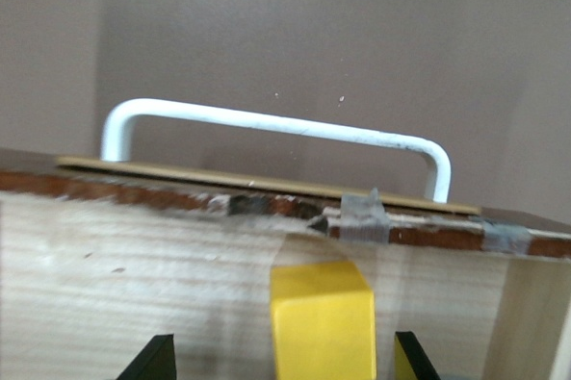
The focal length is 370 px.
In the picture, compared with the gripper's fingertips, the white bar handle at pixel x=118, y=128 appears higher.
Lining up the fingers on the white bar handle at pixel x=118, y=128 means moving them 3 inches left and 4 inches up.
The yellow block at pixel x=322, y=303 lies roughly 1 inch from the fingertips.
